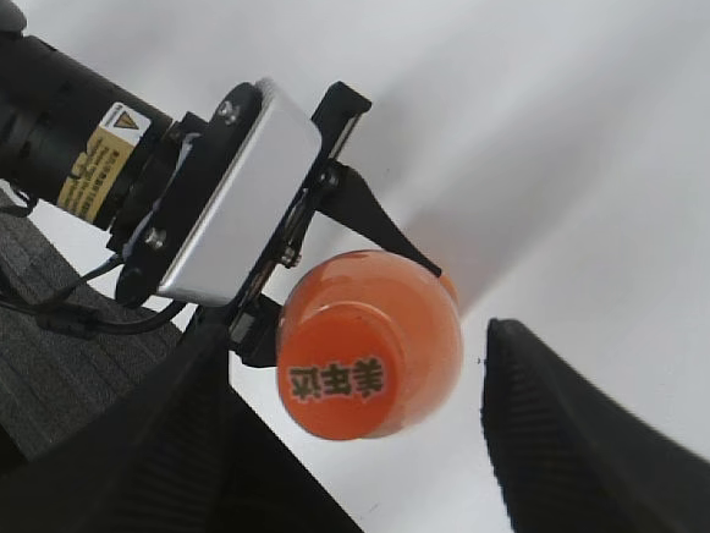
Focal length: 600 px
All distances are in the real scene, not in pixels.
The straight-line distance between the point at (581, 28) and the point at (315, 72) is 16.6cm.
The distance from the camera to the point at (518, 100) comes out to 36.4cm.
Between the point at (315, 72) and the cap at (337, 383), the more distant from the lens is the point at (315, 72).
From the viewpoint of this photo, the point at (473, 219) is 36.9cm away.
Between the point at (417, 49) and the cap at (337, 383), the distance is 29.4cm.
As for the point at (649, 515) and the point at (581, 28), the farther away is the point at (581, 28).
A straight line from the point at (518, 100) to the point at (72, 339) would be 112.1cm long.
